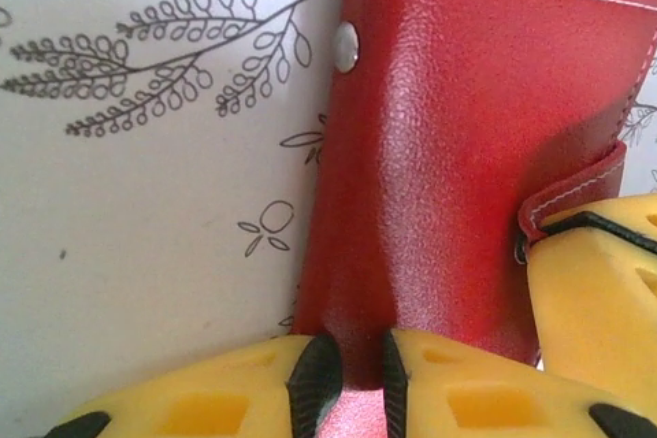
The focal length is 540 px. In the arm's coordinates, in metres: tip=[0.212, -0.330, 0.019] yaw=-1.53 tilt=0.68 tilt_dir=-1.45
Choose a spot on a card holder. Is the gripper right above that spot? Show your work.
Card holder: pixel (470, 127)
Where the gripper would land: (347, 350)
Gap right in the picture ~ 0.021 m
Gap up in the picture ~ 0.039 m
Picture right, in the arm's axes = (cos(yaw), sin(yaw)) = (cos(-1.53), sin(-1.53)) = (0.041, -0.999)
Picture up, in the arm's axes = (-sin(yaw), cos(yaw)) = (0.999, 0.041)
Move = gap right * picture right + gap up * picture up = 0.021 * (0.041, -0.999) + 0.039 * (0.999, 0.041) = (0.040, -0.019) m
New position = tip + move = (0.212, -0.330) + (0.040, -0.019) = (0.252, -0.349) m
Distance to move = sqrt(0.040**2 + (-0.019)**2) = 0.044 m
Lined up (within 0.02 m)? 0.044 >= 0.02, so no
